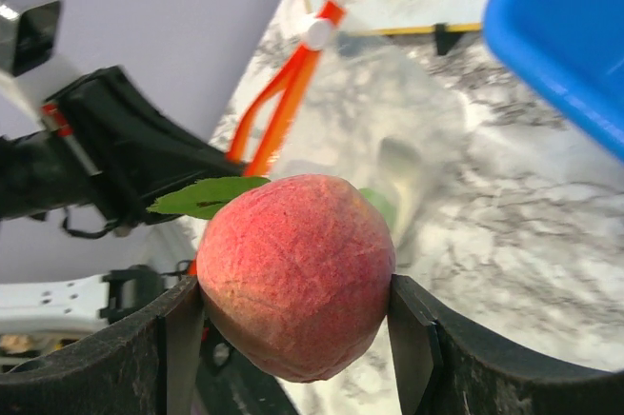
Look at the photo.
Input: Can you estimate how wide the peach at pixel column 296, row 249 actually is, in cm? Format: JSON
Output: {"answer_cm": 6.5}
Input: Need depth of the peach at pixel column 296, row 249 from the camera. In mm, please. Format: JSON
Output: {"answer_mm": 121}
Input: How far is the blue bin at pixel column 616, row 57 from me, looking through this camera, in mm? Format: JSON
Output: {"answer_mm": 310}
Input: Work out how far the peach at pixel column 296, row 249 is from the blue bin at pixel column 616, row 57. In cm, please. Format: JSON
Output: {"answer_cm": 33.0}
